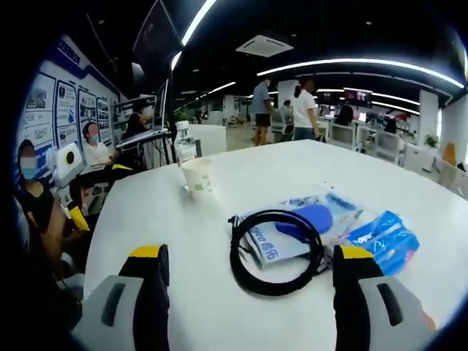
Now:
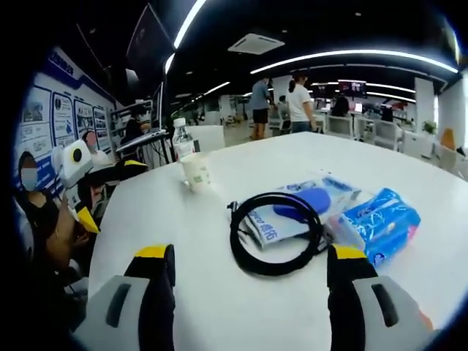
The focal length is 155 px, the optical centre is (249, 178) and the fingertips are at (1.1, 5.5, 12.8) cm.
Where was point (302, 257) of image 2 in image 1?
[302, 278]
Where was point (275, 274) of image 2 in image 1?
[274, 294]
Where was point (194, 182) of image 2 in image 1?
[195, 190]
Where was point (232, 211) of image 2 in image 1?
[233, 226]
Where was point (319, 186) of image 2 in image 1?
[321, 202]
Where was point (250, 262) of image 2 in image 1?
[249, 280]
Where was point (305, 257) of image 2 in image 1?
[304, 278]
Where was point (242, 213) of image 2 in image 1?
[243, 229]
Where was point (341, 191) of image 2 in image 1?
[343, 210]
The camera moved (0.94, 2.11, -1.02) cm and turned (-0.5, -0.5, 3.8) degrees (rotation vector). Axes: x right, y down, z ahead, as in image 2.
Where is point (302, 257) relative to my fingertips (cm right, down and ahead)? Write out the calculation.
In image 1: (302, 278)
Lens distortion: too large to triangulate
Estimated depth ≈ 16.4 cm
Right of the camera ≈ 6.5 cm
Down from the camera ≈ 9.6 cm
From the fingertips = (right, down, depth) − fingertips = (6.5, 9.6, 16.4) − (1.1, 5.5, 12.8) = (5.4, 4.1, 3.6) cm
Would closing now pinch that exact spot? no
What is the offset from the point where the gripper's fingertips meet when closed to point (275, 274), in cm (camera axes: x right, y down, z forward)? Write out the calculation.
In image 1: (274, 294)
Lens distortion: too large to triangulate
Estimated depth ≈ 15.4 cm
Right of the camera ≈ 3.0 cm
Down from the camera ≈ 11.3 cm
From the fingertips = (right, down, depth) − fingertips = (3.0, 11.3, 15.4) − (1.1, 5.5, 12.8) = (1.9, 5.8, 2.6) cm
Would closing now pinch that exact spot? no
